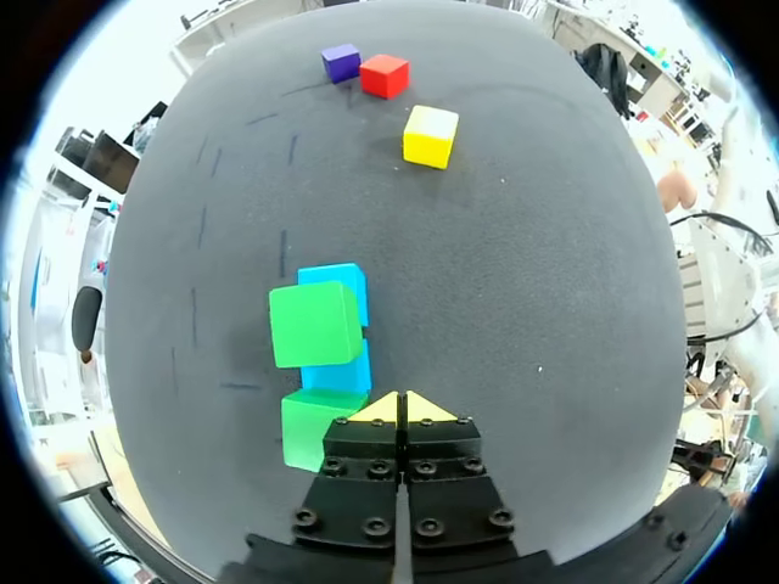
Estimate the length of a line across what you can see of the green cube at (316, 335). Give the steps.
True size ≈ 2.9 cm
Opposite edges: (311, 285), (320, 365)
Size in the image = sqrt((320 - 311)^2 + (365 - 285)^2) = 81 px
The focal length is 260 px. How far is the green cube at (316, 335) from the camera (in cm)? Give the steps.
Depth = focal length * true size / size in the image = 260 * 2.9 / 81 = 9.3 cm
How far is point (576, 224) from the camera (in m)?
0.155
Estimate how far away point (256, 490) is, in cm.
12.9
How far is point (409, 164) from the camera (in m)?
0.161
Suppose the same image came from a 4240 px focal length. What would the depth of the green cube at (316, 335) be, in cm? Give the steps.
Depth = focal length * true size / size in the image = 4240 * 2.9 / 81 = 151.8 cm
